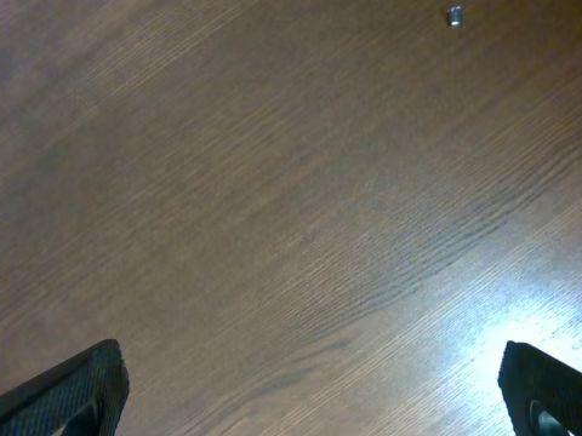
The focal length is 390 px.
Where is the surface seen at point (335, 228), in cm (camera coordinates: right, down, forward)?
(3.8, 0.9, 32.8)

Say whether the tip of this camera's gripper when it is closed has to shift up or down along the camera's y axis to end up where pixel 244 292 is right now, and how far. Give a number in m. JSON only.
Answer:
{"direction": "down", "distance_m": 0.027}

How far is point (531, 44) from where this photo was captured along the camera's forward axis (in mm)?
330

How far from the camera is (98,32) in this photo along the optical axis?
0.34 m

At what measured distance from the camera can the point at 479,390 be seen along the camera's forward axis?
0.32 metres

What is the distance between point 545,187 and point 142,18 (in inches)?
14.67

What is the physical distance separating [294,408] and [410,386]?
99mm

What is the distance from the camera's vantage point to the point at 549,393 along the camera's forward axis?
0.240 ft

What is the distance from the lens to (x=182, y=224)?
33.0 centimetres

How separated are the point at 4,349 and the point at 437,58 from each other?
0.43 m

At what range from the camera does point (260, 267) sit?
32.8 cm

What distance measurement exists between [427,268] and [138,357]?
249 millimetres

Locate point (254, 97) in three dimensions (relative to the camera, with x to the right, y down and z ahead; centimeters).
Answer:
(-3.0, -10.1, 33.2)

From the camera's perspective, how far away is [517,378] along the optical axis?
85mm

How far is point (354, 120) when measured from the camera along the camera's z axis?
1.084ft

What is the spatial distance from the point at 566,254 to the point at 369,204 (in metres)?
0.18

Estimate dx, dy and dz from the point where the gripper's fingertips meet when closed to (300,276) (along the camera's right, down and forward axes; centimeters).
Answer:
(0.2, 1.4, 23.3)

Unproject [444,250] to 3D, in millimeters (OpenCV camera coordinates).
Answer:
(131, 27, 326)

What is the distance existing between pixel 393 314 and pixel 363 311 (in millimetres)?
26

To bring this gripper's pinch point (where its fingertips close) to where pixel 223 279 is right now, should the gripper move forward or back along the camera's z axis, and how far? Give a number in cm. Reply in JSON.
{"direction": "forward", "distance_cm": 23.4}

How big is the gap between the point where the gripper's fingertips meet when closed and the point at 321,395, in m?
0.26

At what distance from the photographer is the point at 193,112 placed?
33.3 centimetres
